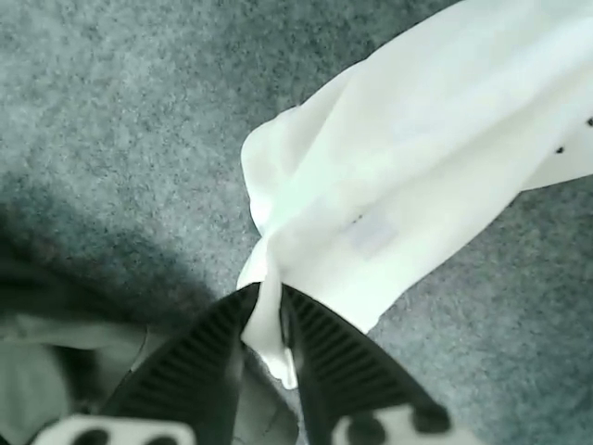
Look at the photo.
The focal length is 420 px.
Okay, the point at (391, 403) versus the white shirt at (398, 177): which one's closer to the camera?
[A] the point at (391, 403) [B] the white shirt at (398, 177)
A
Does the point at (466, 330) lie beyond 43 centimetres of the camera?
[A] No [B] Yes
A
What's the distance from my viewpoint to the point at (556, 55)?
[A] 21.2 centimetres [B] 14.4 centimetres [C] 31.2 centimetres [D] 9.8 centimetres
B
Please compute the straight-line distance between the point at (466, 330) and the white shirt at (398, 177).
[A] 4.3 centimetres [B] 8.5 centimetres [C] 1.1 centimetres [D] 2.2 centimetres
B
From where this photo was taken, how far away is the point at (572, 343)?
[A] 37.4 centimetres [B] 19.0 centimetres [C] 9.7 centimetres
B
